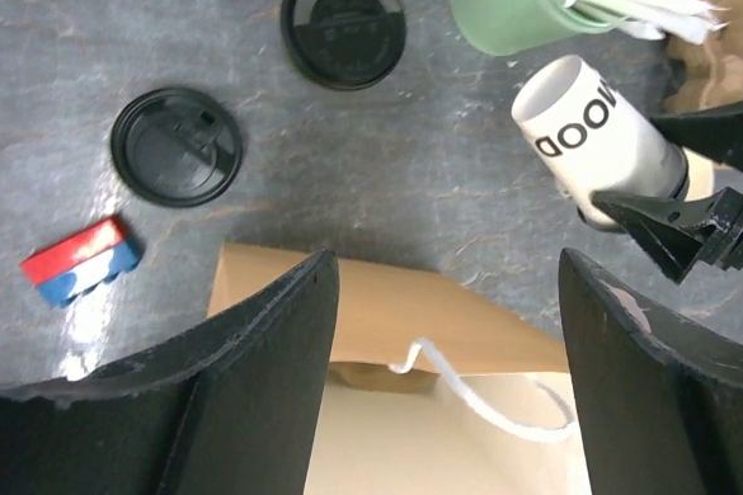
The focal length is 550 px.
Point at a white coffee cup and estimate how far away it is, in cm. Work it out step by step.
Location: (596, 140)
Edges: (552, 172), (635, 110)
Span in the image = √((635 − 552)² + (172 − 110)²) = 104 px
Real span ≈ 6.9 cm
Depth = focal length × real span ÷ span in the image = 550 × 6.9 ÷ 104 = 36.5 cm
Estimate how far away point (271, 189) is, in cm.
48.0
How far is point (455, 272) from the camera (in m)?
0.563
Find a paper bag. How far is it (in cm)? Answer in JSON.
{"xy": [401, 443], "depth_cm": 37.3}
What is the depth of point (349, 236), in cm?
51.3
